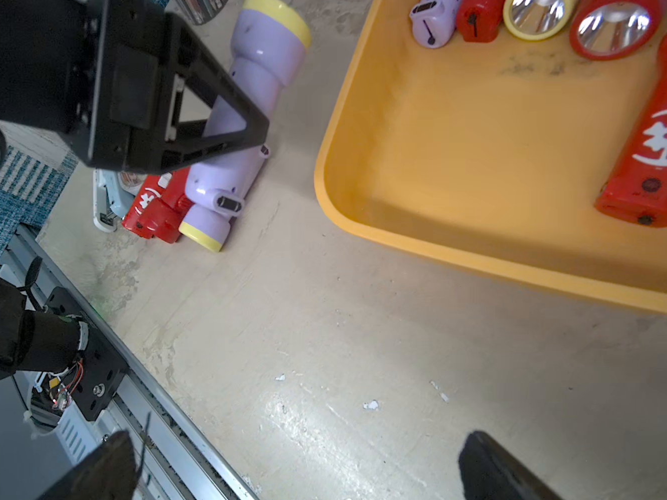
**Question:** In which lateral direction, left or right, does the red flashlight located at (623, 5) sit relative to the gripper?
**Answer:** Right.

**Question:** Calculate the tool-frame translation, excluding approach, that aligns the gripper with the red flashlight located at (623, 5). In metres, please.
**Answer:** 0.21 m to the right / 0.13 m up.

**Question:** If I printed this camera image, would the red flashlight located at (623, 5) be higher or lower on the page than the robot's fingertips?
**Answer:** Higher.

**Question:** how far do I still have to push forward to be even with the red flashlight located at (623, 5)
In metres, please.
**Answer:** 0.20 m.

